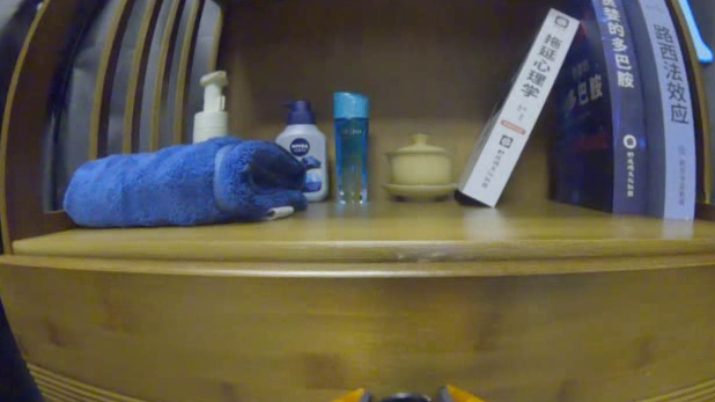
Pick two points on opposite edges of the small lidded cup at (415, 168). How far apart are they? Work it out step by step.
Actual size ≈ 6.9 cm
Edge pixels: (389, 168), (452, 168)
Size in pixels = 452 − 389 = 63 px
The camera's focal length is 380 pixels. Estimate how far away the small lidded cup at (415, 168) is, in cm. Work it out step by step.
Depth = focal length × actual size / size in pixels = 380 × 6.9 / 63 = 41.6 cm
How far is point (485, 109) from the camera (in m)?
0.486
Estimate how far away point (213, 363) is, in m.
0.154
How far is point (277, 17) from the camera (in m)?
0.435
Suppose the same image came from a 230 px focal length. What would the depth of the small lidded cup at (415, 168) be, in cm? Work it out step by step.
Depth = focal length × actual size / size in pixels = 230 × 6.9 / 63 = 25.2 cm
